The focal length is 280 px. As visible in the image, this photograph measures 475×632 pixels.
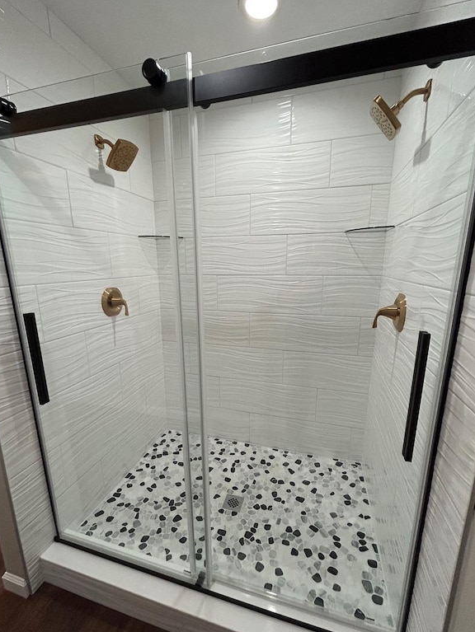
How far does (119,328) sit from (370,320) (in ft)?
4.32

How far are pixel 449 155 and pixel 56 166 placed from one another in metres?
1.32

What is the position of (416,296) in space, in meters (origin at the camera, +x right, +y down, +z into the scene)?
(0.60, -0.06, 0.96)

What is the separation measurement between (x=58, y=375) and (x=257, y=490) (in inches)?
45.3

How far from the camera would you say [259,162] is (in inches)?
59.5

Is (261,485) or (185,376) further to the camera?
(261,485)

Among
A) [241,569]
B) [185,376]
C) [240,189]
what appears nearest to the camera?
[185,376]

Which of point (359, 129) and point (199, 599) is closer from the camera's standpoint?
point (199, 599)

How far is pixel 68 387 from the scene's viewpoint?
3.86 ft

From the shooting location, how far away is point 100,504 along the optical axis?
1.36m

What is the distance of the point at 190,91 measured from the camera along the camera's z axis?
2.42ft

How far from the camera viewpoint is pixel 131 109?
2.53 feet

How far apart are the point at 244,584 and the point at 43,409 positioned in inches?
39.4

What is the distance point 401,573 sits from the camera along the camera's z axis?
0.91 meters

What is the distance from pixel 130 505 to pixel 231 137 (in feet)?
6.45

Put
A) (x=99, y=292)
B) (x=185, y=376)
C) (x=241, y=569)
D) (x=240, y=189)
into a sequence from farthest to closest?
(x=240, y=189) > (x=99, y=292) > (x=241, y=569) > (x=185, y=376)

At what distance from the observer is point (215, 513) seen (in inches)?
52.4

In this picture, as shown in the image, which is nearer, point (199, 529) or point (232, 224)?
point (199, 529)

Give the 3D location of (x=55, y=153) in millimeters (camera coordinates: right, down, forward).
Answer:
(-701, -622, 1075)

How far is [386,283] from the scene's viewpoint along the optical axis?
1.36 metres

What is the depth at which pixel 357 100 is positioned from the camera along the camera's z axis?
4.35 feet

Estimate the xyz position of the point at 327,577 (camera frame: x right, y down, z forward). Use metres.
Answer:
(0.34, 1.00, 1.05)

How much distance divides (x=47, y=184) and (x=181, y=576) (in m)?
1.56
